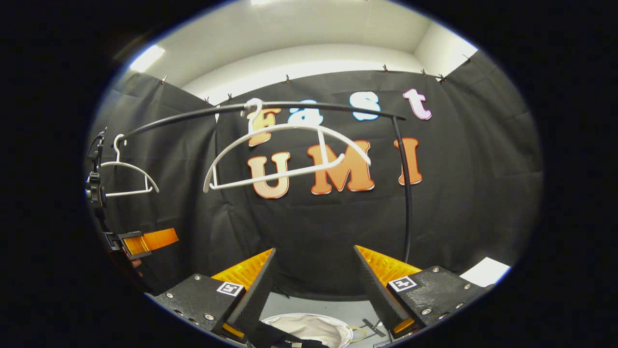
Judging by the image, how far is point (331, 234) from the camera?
94.6 centimetres

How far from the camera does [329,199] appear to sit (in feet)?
3.058

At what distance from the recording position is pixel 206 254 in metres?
0.864

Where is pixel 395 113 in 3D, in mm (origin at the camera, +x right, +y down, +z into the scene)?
(548, -462, 801)

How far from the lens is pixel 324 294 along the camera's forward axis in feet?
3.304

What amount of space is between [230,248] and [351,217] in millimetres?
1015

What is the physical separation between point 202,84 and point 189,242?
1.819 m

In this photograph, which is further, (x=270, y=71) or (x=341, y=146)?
(x=270, y=71)

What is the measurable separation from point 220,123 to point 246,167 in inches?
23.03

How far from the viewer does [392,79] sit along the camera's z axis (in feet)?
2.627

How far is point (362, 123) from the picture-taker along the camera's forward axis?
86.0cm

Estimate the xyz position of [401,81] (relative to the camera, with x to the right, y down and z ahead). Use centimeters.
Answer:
(67.6, -80.2, 77.9)

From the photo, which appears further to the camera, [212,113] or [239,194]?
[239,194]

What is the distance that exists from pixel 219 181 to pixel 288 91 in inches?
38.74

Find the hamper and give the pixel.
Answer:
(314, 329)

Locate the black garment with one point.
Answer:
(275, 337)

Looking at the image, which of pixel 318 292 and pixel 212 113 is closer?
pixel 212 113

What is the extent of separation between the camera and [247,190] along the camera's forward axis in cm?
111.0

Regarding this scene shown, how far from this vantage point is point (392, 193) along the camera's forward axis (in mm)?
824
